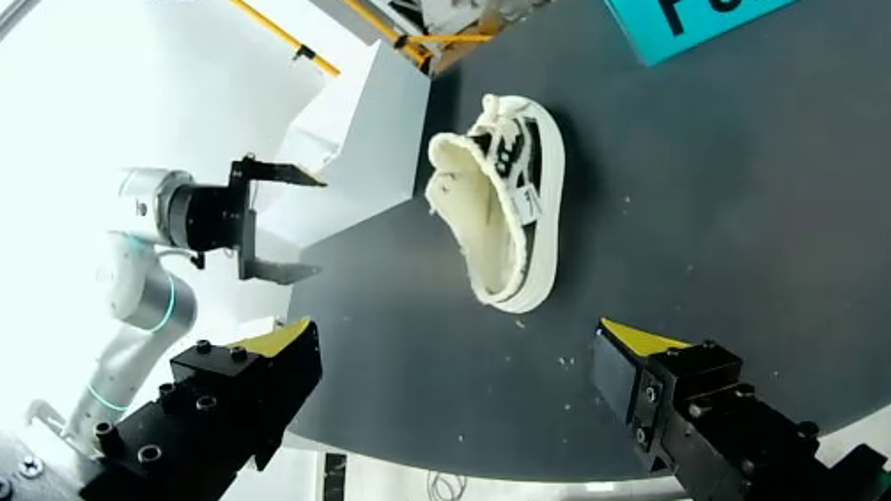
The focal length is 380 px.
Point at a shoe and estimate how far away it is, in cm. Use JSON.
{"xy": [511, 209], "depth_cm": 32.9}
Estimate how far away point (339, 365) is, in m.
0.52
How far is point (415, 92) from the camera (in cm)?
68.4
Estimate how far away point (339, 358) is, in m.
0.53
